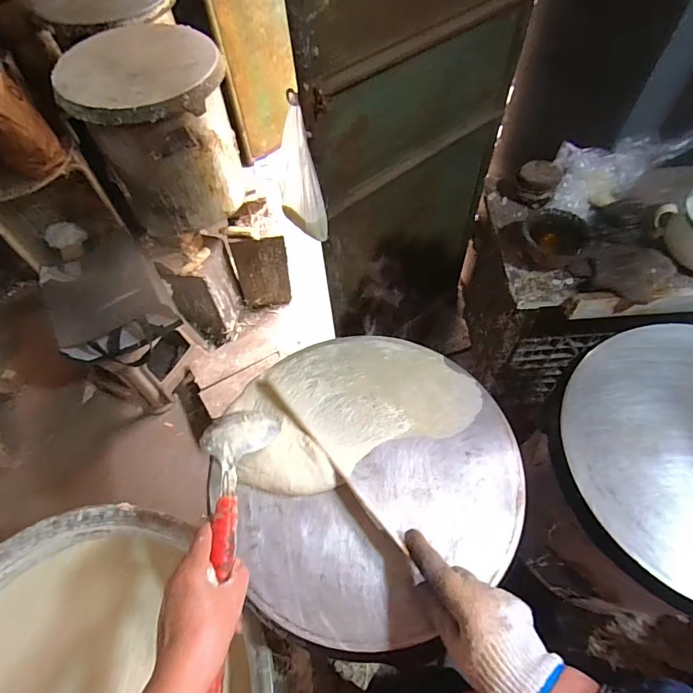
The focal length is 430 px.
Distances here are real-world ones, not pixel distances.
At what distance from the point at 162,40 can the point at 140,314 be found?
29.56 inches

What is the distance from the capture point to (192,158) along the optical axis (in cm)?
123.9

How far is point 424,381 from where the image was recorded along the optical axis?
624 millimetres

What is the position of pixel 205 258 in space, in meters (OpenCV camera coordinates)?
(-0.493, -0.306, 1.537)

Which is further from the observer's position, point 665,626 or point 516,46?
point 516,46

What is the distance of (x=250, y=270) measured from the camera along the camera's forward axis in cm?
176.6

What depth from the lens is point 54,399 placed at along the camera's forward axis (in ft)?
5.94

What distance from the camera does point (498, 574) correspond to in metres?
0.49

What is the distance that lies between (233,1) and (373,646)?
7.446 ft

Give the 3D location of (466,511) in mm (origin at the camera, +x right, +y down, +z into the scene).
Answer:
(146, 201, 518)

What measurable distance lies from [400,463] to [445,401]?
0.12 m

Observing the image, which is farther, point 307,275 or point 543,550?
point 307,275

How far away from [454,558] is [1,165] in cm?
186.0

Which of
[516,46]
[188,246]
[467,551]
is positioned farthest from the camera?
[188,246]

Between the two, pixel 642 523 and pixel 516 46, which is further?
pixel 516 46

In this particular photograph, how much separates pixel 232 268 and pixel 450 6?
1.13 metres

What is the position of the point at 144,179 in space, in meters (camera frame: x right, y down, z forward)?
(-0.571, -0.473, 1.259)

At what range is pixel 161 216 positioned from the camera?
139.9cm

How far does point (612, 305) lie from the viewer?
0.73 meters

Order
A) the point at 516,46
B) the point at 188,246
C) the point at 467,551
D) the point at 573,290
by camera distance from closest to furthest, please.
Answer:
the point at 467,551, the point at 573,290, the point at 516,46, the point at 188,246

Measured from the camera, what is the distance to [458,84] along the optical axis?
107.2 centimetres

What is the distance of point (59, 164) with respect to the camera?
1582mm

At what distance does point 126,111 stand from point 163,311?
519mm
